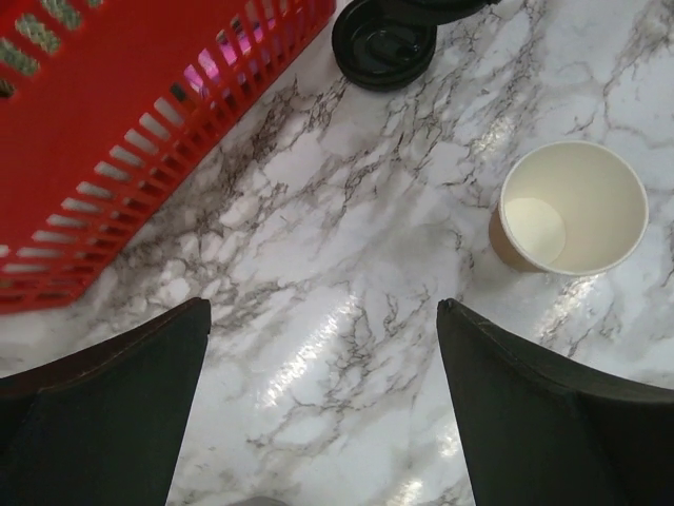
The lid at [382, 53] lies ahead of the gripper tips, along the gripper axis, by 28.1 centimetres.
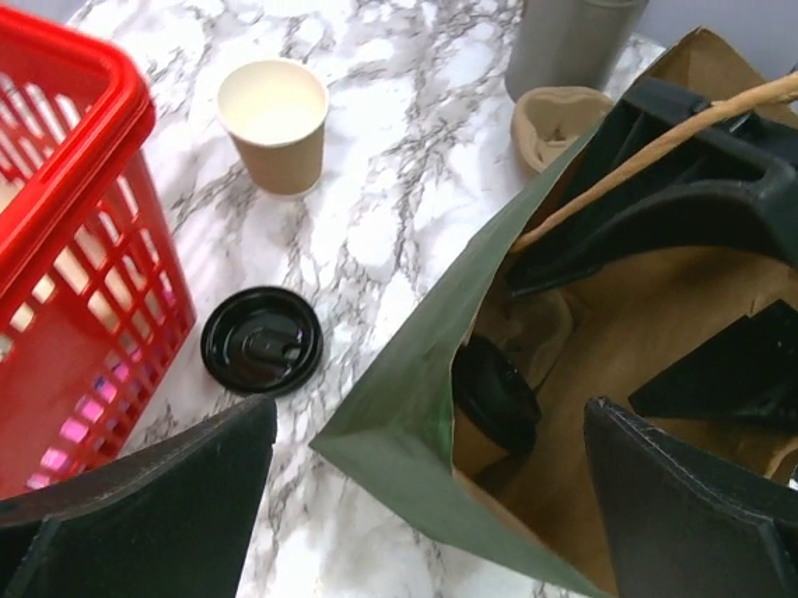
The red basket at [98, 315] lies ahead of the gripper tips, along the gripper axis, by 12.1 centimetres.
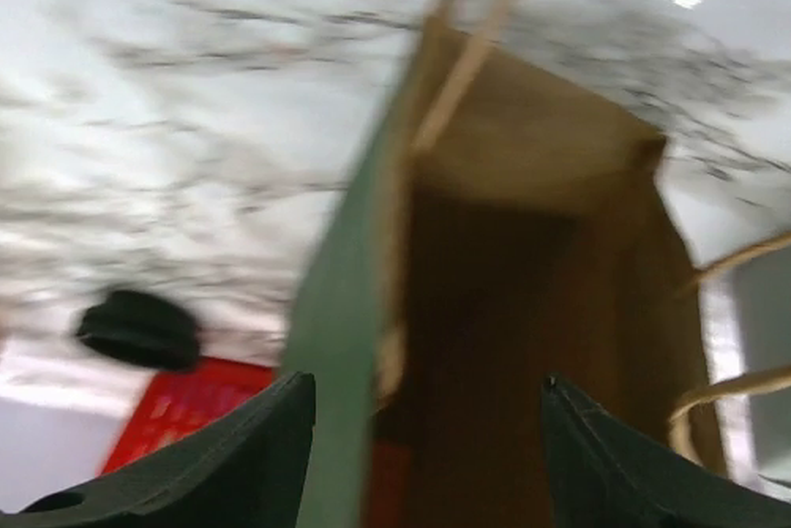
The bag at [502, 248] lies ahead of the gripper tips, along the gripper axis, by 13.8 centimetres.
